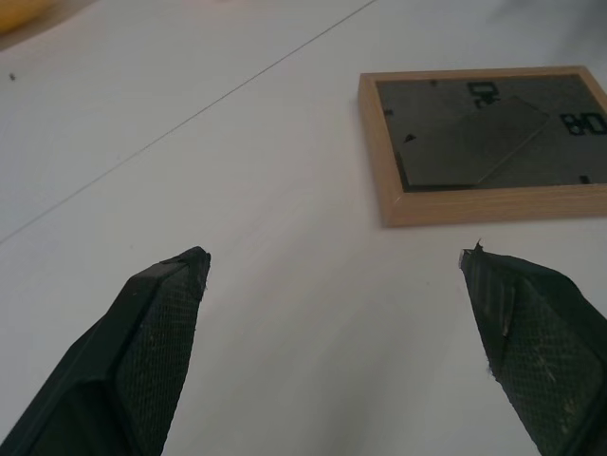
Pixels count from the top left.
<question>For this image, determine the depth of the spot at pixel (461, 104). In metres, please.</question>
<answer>Estimated at 0.228 m.</answer>
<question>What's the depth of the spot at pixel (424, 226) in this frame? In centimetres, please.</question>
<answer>21.6 cm from the camera.</answer>
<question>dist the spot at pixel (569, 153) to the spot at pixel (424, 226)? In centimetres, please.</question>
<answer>Straight line: 8.9 cm.</answer>
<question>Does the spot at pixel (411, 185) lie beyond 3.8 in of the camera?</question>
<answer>yes</answer>
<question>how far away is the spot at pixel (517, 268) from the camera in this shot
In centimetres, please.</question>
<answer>7.9 cm.</answer>
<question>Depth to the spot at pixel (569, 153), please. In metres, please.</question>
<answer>0.206 m or so.</answer>
